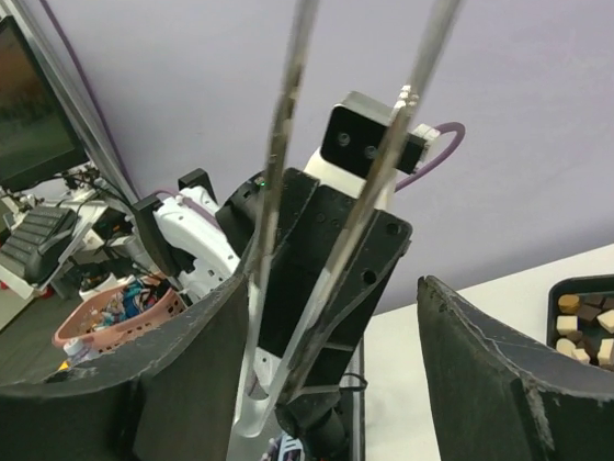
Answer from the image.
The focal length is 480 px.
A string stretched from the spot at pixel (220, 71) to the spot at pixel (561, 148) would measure 0.577 m.
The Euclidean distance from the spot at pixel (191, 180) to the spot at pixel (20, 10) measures 0.438 m.
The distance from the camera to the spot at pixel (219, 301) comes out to 0.118 m.
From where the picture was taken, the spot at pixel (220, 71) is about 0.769 m away.
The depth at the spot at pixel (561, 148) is 0.766 m.
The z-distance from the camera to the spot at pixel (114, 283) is 1.216 m.
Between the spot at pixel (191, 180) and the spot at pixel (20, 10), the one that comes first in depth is the spot at pixel (191, 180).
